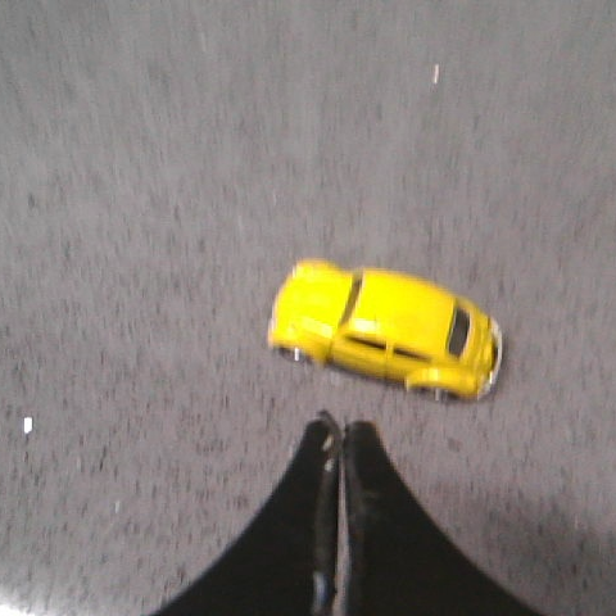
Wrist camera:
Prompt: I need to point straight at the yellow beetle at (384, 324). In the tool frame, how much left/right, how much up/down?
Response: 0.021 meters to the right, 0.037 meters down

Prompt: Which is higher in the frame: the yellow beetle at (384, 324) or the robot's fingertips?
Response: the yellow beetle at (384, 324)

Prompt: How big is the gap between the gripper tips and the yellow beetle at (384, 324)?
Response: 0.158 meters

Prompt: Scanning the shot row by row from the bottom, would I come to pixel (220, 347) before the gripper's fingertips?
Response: no

